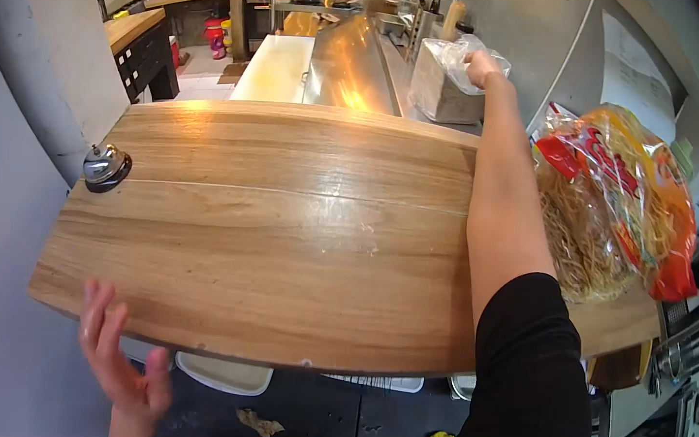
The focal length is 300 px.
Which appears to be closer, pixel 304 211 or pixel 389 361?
pixel 389 361

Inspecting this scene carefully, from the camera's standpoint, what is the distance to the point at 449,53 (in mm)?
504

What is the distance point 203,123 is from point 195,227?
19.5 cm

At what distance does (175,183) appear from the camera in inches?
13.30

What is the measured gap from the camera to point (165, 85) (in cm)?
219.7

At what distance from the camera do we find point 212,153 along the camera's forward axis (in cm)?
37.6

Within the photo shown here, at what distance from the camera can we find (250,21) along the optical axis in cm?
253.3

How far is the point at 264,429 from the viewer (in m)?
0.538

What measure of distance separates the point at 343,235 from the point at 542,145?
0.242m

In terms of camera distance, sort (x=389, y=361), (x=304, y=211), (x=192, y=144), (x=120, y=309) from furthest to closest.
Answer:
(x=192, y=144) → (x=304, y=211) → (x=389, y=361) → (x=120, y=309)

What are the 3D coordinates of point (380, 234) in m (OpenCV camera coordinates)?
(0.036, 0.018, 0.343)

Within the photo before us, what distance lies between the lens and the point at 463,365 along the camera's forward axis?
0.269 metres

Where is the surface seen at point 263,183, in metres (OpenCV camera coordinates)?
(-0.105, -0.044, 0.357)

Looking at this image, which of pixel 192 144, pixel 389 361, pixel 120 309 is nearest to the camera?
pixel 120 309

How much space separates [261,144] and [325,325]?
26.4 cm

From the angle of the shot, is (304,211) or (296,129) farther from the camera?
(296,129)

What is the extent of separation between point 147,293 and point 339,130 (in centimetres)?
34.8

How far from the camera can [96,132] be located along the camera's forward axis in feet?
1.134

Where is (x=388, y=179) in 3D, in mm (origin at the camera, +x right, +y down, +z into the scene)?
(52, -52, 395)

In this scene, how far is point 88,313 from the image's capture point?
15.1cm

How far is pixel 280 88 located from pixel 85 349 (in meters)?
1.212

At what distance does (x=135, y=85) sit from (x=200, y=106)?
202.8 centimetres
